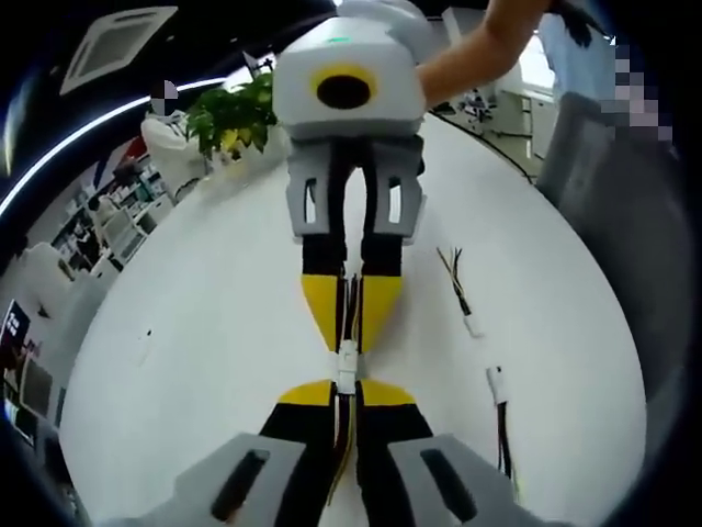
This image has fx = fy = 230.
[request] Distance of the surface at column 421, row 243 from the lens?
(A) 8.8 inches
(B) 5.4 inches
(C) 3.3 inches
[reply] (A) 8.8 inches
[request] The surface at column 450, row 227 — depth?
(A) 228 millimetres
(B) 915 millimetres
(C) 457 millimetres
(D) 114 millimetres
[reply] (A) 228 millimetres
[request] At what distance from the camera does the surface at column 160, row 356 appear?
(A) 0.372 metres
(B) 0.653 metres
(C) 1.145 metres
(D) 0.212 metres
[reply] (D) 0.212 metres
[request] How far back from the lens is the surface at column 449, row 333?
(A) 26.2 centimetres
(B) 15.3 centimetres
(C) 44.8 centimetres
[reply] (B) 15.3 centimetres
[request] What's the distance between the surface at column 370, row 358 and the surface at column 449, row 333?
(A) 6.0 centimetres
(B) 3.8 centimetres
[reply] (A) 6.0 centimetres
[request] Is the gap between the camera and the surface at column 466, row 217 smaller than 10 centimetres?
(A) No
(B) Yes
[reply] (A) No
